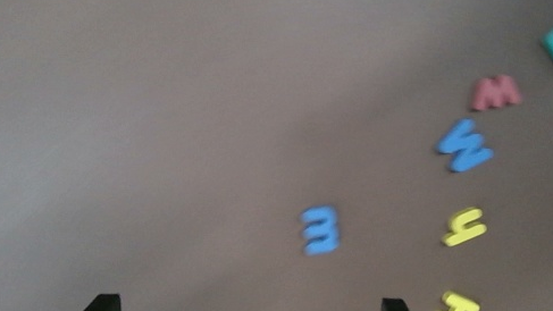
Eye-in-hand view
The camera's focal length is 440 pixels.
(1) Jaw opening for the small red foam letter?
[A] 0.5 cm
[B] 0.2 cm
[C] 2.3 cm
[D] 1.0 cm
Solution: C
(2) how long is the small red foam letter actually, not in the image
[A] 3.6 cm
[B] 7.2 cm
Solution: A
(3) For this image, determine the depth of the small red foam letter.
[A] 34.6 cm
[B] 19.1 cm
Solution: A
